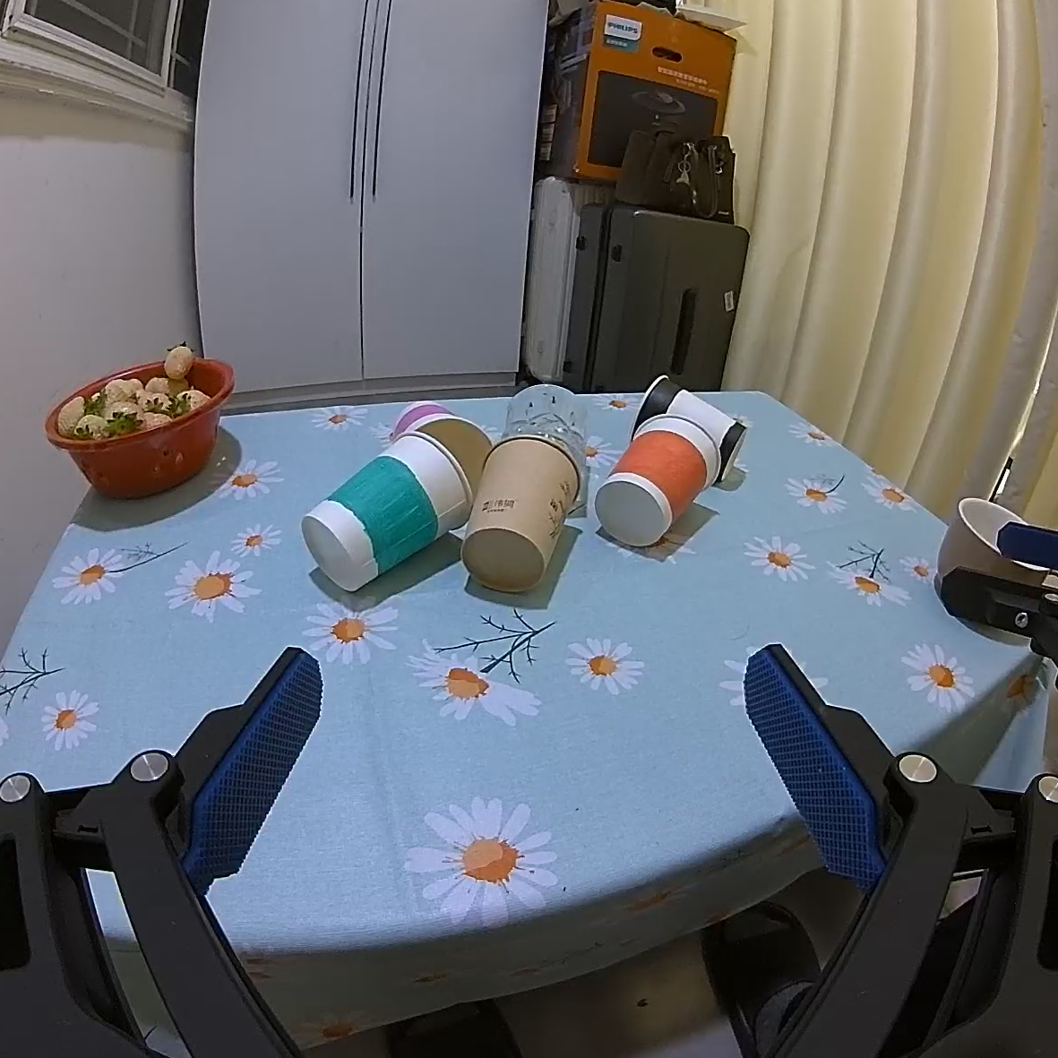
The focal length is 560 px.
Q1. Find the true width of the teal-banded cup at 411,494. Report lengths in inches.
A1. Roughly 2.4 inches.

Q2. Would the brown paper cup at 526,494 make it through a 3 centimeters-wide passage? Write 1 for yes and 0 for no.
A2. 0

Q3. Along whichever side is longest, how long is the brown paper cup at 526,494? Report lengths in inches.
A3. About 4.1 inches, I think.

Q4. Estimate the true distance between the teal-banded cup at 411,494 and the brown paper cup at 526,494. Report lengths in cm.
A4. Close to 6.8 centimeters.

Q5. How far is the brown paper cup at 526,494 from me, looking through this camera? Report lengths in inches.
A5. The camera is 13.0 inches from the brown paper cup at 526,494.

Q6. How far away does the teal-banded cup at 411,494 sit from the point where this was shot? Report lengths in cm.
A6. I'd say 32.2 centimeters.

